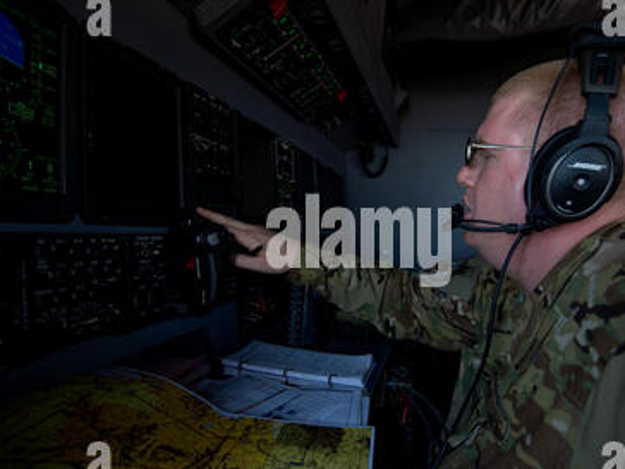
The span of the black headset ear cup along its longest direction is 9.8 centimeters.
